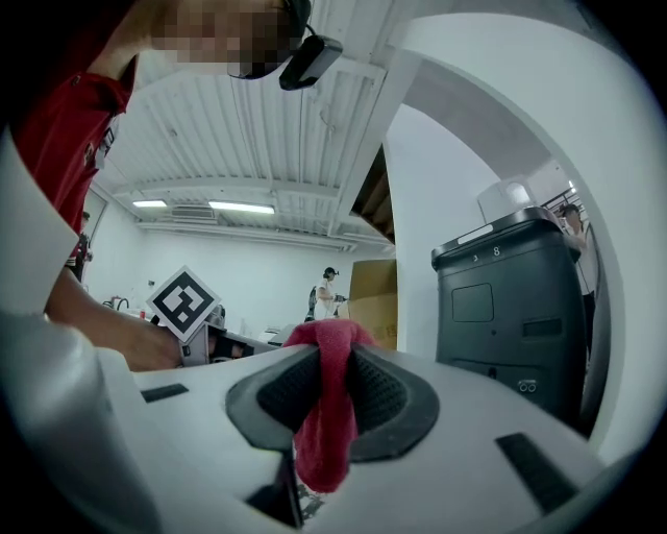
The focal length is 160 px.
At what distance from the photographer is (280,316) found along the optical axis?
10.845 feet

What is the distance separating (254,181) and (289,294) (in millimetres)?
2403

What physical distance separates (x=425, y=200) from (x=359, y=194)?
1.555 m

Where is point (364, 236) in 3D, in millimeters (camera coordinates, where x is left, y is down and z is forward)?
(-634, -669, 3444)

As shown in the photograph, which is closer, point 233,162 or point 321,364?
point 321,364

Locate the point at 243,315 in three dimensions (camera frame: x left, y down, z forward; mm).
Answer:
(2071, 1105, 3154)

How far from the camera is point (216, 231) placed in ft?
10.837

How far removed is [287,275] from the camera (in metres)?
3.620

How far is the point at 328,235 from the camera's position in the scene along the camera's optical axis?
341.9 centimetres

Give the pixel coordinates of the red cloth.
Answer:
(324,428)

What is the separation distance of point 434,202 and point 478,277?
2.874 ft

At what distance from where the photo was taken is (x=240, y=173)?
2142 mm

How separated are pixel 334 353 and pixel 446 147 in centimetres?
264.2

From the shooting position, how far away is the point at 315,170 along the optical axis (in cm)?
214.5

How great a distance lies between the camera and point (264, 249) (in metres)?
3.717

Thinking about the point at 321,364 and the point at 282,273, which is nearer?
the point at 321,364

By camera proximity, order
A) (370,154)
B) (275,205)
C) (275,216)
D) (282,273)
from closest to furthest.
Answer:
(370,154) → (275,205) → (275,216) → (282,273)

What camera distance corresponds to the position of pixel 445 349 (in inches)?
19.60
